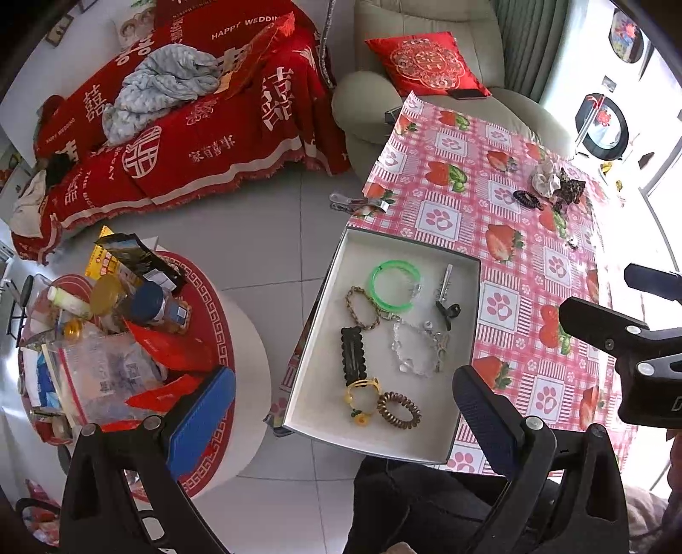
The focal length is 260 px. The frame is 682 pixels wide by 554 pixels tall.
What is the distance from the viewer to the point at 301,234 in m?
1.060

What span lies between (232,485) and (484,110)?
1686 millimetres

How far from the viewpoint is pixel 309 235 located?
105.5cm

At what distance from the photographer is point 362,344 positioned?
1.121 feet

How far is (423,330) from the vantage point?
13.58 inches

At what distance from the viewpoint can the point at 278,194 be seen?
1141 mm

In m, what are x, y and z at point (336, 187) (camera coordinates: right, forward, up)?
(-0.033, 1.150, 0.481)

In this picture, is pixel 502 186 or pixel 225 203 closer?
pixel 502 186

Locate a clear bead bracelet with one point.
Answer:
(416,354)

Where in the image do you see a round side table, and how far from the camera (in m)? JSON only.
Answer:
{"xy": [245, 376], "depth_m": 0.597}

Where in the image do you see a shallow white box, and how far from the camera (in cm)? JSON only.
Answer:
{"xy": [465, 273], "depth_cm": 37.2}

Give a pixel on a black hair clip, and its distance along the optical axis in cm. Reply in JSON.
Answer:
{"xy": [353, 357], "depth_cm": 33.3}

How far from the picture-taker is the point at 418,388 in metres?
0.317

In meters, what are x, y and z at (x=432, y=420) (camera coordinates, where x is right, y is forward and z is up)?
(0.115, 0.299, -0.167)

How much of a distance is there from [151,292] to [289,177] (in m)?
0.914

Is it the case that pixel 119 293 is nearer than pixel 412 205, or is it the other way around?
pixel 412 205

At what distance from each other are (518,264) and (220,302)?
652 mm

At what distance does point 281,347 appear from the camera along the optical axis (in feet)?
2.938

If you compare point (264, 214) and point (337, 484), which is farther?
point (264, 214)

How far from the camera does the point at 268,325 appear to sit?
3.046ft

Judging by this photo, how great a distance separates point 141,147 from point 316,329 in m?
1.242

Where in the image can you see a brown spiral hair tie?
(399, 410)

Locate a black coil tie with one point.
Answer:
(527, 199)
